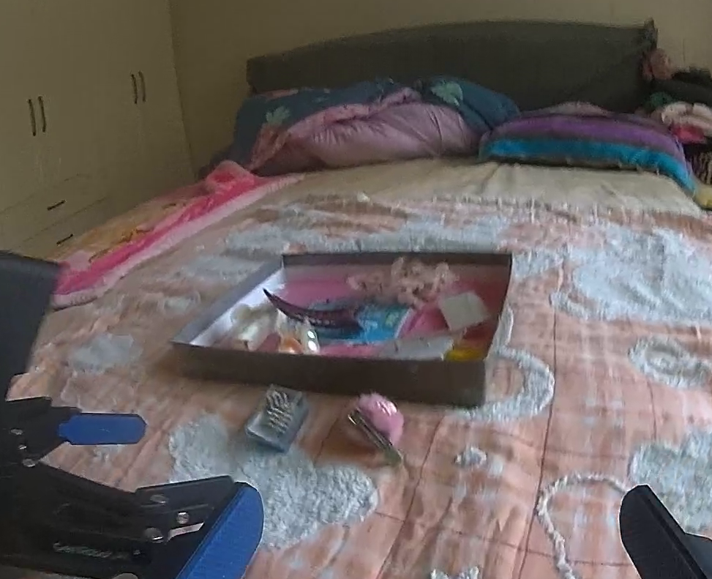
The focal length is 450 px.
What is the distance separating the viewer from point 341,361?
1.096 feet

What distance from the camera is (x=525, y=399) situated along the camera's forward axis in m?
0.304

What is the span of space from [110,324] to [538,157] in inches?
44.66

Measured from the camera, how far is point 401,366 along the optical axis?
0.317m

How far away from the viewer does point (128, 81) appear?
243.0 cm

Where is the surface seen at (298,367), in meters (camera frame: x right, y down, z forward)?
(-0.047, 0.061, 0.355)

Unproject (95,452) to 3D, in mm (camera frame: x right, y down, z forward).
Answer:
(-243, 131, 338)

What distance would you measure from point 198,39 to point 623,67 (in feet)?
8.416

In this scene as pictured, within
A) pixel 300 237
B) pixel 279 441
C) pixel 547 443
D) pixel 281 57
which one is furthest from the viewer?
pixel 281 57

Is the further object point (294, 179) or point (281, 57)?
point (281, 57)

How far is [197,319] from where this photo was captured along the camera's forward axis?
45.6 centimetres

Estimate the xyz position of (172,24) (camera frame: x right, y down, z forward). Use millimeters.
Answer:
(-1390, -1927, 2627)

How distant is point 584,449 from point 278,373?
0.245 meters

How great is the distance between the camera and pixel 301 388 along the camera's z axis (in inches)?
14.44

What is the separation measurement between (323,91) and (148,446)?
1.518 meters

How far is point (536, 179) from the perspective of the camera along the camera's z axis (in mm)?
1029

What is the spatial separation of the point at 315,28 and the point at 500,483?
8.813 ft

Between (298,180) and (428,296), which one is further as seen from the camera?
(298,180)

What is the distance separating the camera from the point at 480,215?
76.0 centimetres

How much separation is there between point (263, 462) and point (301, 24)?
2.677 metres

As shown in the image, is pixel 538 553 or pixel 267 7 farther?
pixel 267 7

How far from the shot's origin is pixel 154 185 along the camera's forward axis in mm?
2792

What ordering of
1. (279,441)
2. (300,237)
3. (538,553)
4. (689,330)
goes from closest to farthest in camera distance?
(538,553)
(279,441)
(689,330)
(300,237)
